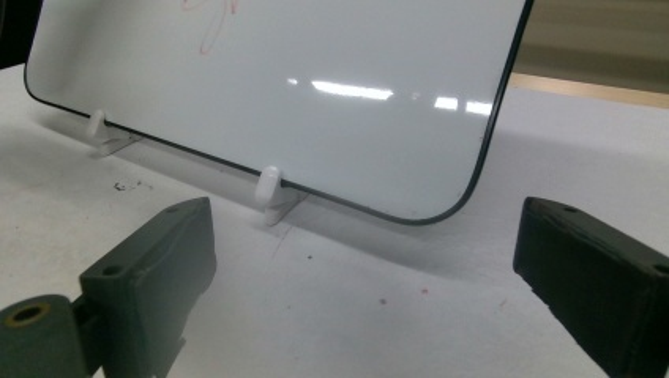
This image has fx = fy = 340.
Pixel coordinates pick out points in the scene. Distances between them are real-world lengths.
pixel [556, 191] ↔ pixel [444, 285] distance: 117 mm
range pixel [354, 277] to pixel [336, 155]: 66 mm
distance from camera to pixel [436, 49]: 170 mm
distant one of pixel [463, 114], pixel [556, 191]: pixel [556, 191]
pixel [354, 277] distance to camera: 177 mm
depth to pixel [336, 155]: 185 mm
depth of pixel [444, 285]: 172 mm
